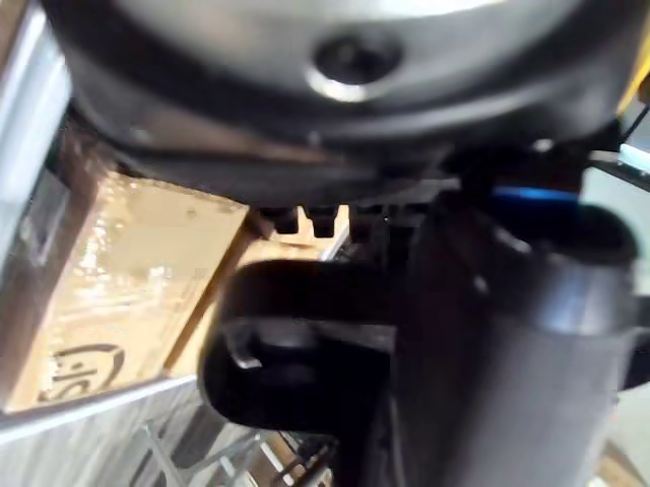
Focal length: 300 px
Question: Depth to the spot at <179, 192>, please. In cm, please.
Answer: 27.3 cm

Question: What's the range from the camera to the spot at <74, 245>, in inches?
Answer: 9.4 in

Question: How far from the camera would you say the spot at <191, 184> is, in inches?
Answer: 2.7 in

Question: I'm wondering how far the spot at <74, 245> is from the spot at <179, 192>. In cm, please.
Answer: 8.8 cm

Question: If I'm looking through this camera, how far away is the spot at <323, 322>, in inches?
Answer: 4.3 in

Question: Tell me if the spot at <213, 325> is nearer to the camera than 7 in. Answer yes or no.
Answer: yes

